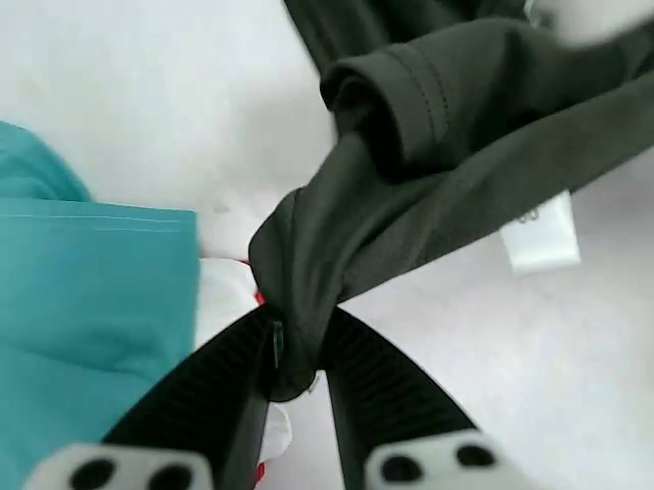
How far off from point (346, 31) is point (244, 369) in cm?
18.2

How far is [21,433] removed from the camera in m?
0.219

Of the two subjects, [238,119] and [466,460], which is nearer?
[466,460]

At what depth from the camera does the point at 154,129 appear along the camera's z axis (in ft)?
0.886

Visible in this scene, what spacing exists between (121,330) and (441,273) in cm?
15.8

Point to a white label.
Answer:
(541,238)

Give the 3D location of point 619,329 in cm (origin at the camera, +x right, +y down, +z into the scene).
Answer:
(14.3, 4.2, 22.6)

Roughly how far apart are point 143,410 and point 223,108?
203 mm

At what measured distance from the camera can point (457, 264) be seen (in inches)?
9.48

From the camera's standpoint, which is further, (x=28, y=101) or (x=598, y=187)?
(x=28, y=101)

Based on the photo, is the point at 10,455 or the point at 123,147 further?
the point at 123,147

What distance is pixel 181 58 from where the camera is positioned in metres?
0.260

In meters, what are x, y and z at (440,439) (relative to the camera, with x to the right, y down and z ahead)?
(0.019, 0.033, 0.079)

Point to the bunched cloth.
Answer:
[409, 184]

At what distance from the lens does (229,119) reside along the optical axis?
25.9 cm

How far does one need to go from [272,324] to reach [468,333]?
0.154 metres

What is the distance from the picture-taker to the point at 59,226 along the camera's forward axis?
0.215 meters

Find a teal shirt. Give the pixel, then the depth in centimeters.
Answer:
(83,338), 20.5 centimeters

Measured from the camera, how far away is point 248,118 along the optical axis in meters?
0.256

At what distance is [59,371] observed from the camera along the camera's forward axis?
0.688 feet
